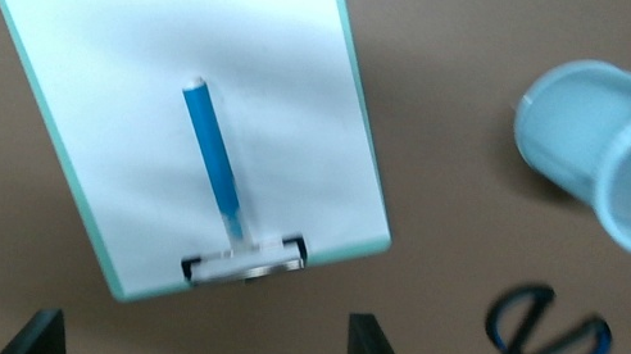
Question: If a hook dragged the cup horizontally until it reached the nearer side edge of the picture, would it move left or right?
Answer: Right

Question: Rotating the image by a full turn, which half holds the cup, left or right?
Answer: Right

